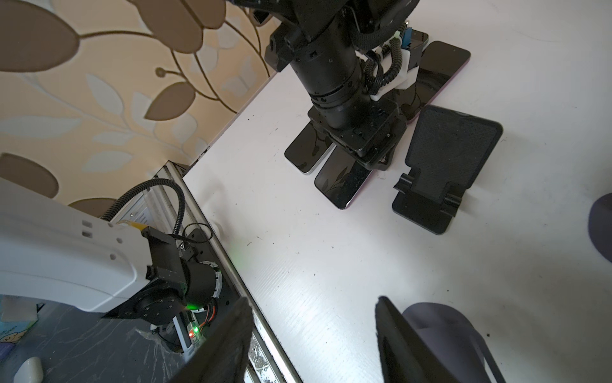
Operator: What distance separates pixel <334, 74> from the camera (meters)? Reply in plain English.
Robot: The z-distance from the camera to pixel <334, 74> is 0.198 m.
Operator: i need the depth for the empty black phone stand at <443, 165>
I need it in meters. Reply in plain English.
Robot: The z-distance from the camera to the empty black phone stand at <443, 165> is 0.226 m.
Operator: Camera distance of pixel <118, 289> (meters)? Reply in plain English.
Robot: Relative to the camera, pixel <118, 289> sits at a depth of 0.212 m.
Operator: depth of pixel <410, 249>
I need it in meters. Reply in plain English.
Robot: By my estimate, pixel <410, 249> is 0.278 m from the camera.
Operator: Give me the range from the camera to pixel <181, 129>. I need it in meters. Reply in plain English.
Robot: The camera sees pixel <181, 129> at a depth of 0.497 m.
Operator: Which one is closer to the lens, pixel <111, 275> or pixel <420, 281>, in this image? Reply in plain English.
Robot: Between pixel <111, 275> and pixel <420, 281>, the one more in the foreground is pixel <111, 275>.
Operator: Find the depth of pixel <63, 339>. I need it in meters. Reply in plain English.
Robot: The depth of pixel <63, 339> is 0.411 m.
